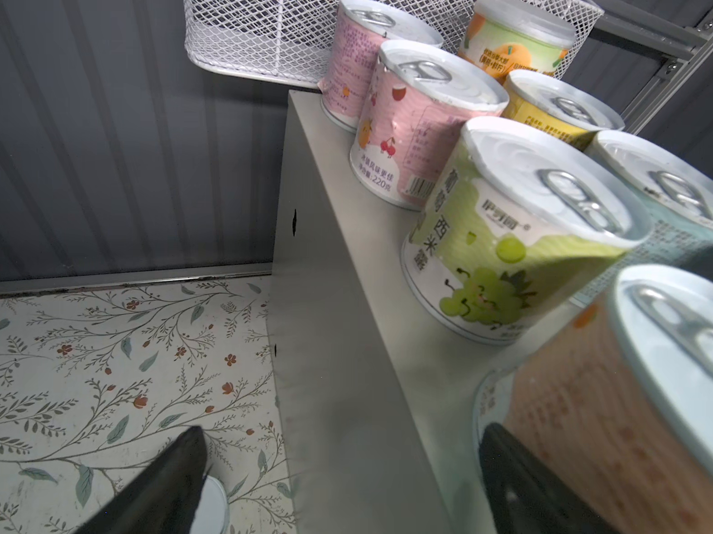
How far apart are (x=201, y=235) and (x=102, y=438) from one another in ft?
0.961

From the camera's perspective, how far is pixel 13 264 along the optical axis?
433 millimetres

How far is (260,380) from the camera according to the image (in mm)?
442

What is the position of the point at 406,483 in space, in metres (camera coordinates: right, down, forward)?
(0.018, 0.076, 0.115)

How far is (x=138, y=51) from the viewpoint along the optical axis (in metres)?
0.310

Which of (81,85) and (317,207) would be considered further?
(81,85)

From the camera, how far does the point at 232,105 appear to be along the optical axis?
378 millimetres

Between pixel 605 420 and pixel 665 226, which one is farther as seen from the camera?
pixel 665 226

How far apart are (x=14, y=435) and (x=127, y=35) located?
42.9 centimetres

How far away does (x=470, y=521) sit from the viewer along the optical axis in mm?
95

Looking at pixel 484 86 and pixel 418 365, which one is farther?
pixel 484 86

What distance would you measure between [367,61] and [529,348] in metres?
0.182

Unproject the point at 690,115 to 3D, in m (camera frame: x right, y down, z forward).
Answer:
(0.587, -0.250, 0.565)

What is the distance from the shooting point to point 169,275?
1.677 feet

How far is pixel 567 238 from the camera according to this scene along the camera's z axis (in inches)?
3.89

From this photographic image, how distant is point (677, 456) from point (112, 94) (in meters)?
0.479

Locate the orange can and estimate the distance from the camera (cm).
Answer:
[614, 419], 6.9 cm

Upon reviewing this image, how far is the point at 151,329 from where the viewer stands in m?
0.441
